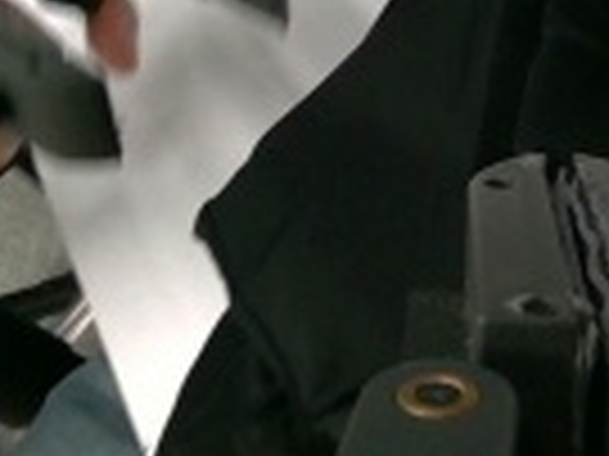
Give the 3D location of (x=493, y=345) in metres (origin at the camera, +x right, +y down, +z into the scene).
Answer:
(0.015, 0.009, 0.078)

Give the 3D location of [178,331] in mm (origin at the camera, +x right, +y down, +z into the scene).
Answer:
(-35, 29, 293)

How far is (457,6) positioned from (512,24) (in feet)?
0.065

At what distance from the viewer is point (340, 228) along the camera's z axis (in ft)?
0.783

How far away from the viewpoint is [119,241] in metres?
0.332

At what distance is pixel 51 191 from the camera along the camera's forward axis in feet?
1.233

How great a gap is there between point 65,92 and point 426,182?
0.084 meters

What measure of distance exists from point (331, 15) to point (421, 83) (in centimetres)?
6.6

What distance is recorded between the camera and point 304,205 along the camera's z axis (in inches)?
9.76

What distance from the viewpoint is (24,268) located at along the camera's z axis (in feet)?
5.284

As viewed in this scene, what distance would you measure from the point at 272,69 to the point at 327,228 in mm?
80

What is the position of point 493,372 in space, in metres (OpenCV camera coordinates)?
(0.014, 0.011, 0.073)

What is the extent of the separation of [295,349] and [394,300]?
0.092 ft

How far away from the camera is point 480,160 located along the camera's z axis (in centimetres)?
22.0

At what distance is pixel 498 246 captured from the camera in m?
0.089

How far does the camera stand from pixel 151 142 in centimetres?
33.9

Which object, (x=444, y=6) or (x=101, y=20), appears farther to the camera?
(x=101, y=20)

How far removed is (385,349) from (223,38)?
5.77 inches

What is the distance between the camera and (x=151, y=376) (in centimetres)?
29.5
